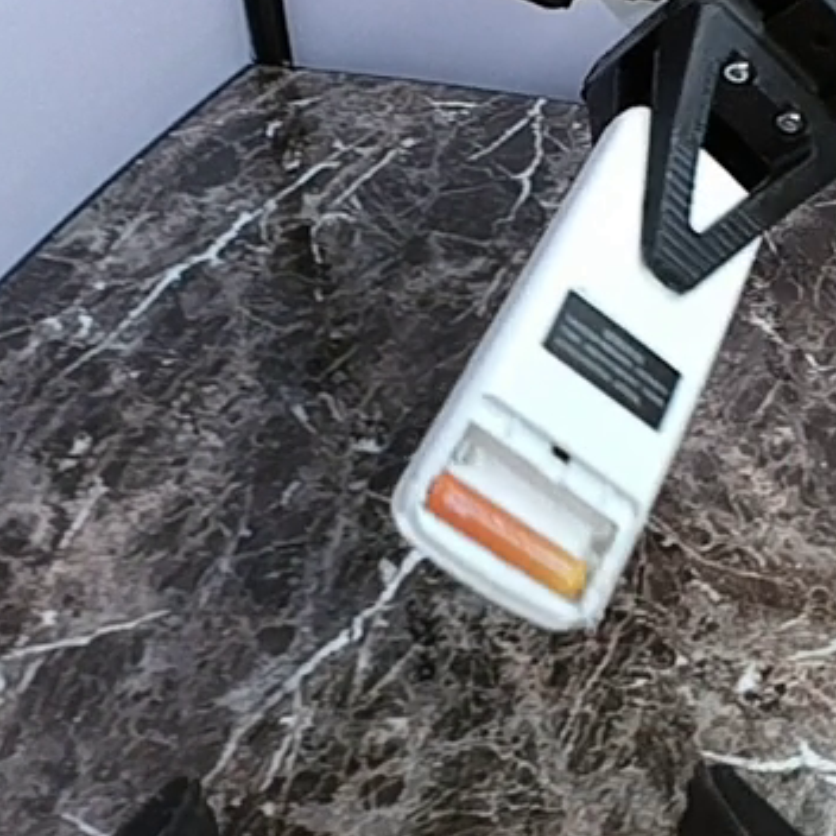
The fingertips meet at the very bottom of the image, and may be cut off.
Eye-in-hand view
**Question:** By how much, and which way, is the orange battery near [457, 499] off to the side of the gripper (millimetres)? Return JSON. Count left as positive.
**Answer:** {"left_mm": -2}

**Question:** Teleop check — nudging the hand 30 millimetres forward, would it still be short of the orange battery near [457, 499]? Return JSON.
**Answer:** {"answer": true}

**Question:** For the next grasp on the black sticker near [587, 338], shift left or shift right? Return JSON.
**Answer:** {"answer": "right"}

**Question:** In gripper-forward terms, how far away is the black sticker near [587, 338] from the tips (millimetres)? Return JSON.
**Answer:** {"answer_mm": 111}

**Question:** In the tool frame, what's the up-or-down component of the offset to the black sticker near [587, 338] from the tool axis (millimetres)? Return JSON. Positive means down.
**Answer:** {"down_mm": -21}

